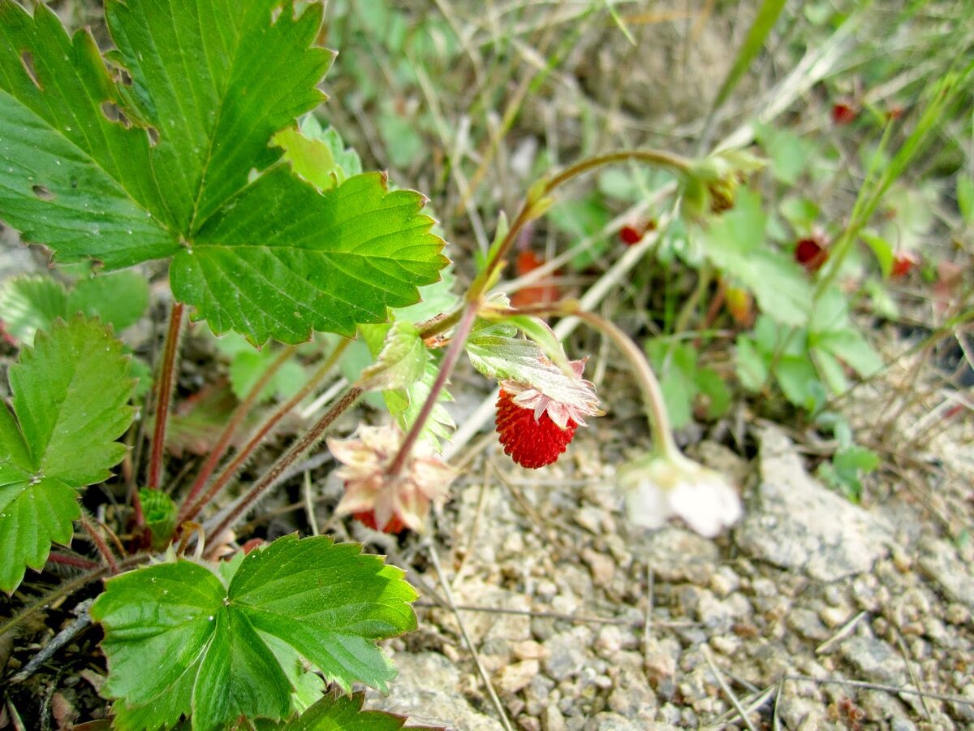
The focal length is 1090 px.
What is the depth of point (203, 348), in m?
0.223
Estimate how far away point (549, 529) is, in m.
0.209
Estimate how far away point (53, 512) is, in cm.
14.8
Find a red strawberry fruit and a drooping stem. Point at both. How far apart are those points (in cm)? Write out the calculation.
Red strawberry fruit: at (530, 434), depth ≈ 15.0 cm
Drooping stem: at (546, 190), depth ≈ 14.4 cm
Offset in the image plane ≈ 3.3 cm
Depth offset = 15.0 - 14.4 = 0.6 cm
Straight-line distance = √(offset in the image plane² + depth offset²) = √(3.3² + 0.6²) = 3.4 cm
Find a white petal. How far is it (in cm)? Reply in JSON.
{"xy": [706, 505], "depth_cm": 15.0}
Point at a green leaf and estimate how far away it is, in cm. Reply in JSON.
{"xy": [307, 258], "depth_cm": 15.8}
